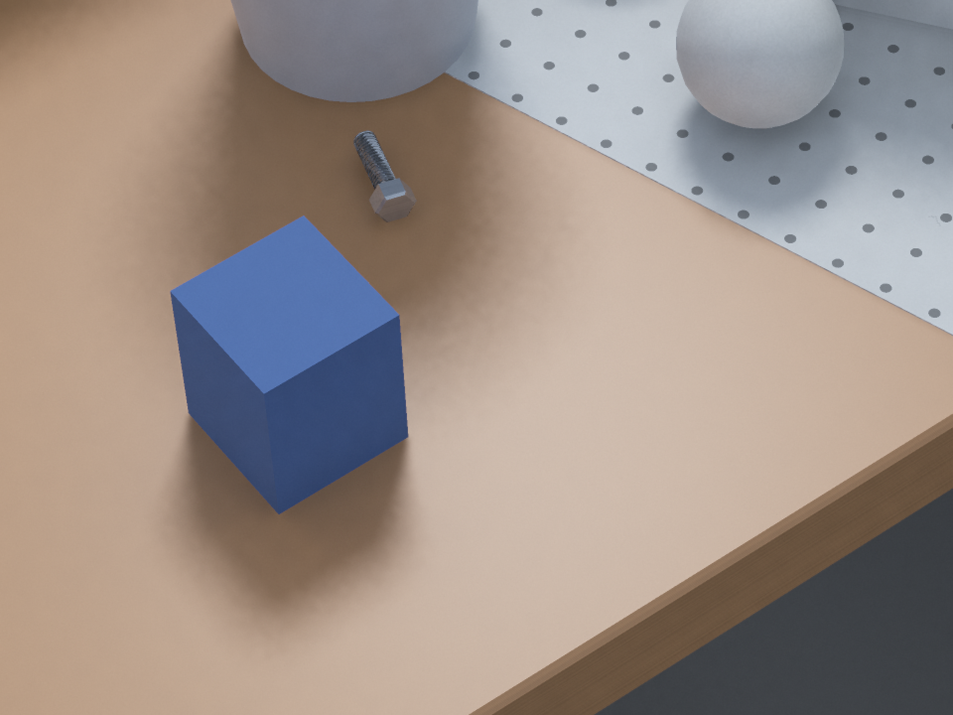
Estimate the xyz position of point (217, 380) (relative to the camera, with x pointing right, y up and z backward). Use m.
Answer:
(-0.059, -0.005, -0.809)

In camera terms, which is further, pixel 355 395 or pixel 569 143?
pixel 569 143

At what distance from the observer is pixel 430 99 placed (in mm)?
902

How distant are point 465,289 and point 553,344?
0.027m

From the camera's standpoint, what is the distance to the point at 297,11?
0.873 meters

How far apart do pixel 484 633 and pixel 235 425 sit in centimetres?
7.5

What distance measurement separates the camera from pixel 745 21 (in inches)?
33.91

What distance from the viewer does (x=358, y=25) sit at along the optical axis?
0.875m

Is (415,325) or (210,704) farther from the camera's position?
(415,325)

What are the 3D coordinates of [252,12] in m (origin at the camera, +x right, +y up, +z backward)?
(-0.056, 0.086, -0.887)

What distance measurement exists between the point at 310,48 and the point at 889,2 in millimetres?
149

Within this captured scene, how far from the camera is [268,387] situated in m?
0.787

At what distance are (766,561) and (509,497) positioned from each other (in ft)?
0.200

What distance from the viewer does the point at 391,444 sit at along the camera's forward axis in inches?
32.74

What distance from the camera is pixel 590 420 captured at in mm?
836

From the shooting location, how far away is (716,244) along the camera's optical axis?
86.8cm

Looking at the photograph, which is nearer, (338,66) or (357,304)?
(357,304)
